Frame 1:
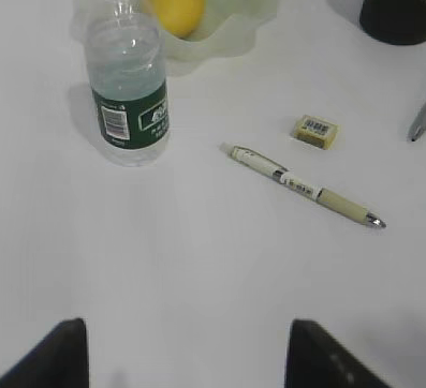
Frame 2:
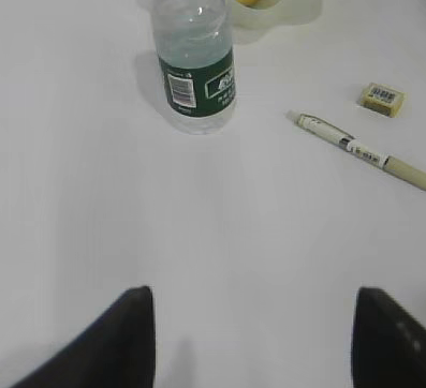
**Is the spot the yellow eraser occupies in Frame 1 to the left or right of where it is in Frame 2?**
left

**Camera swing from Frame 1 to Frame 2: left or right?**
left

